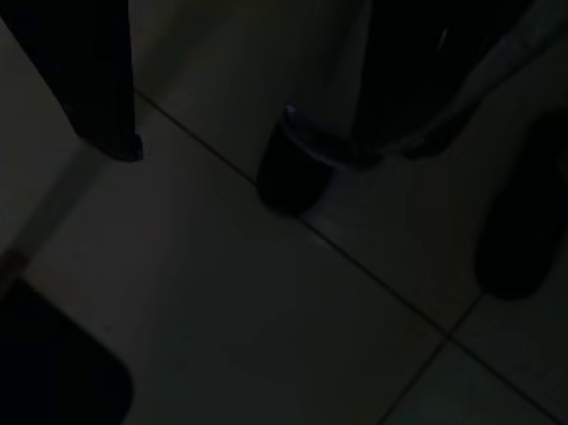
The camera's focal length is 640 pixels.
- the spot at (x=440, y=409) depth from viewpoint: 25.5 in
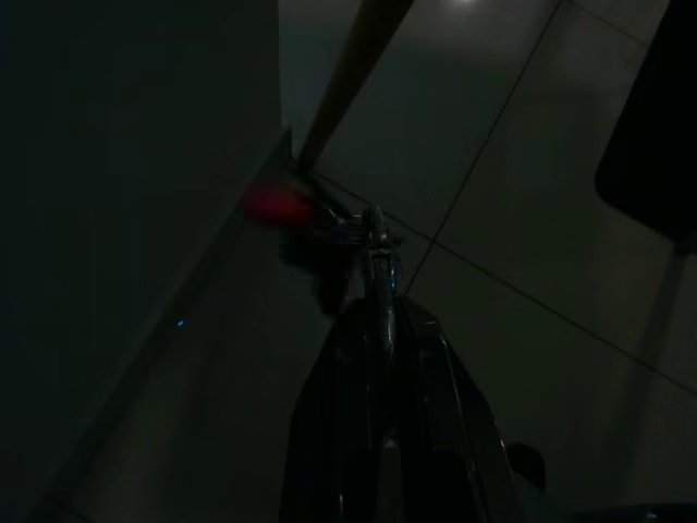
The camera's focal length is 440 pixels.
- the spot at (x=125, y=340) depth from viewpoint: 18.5 in
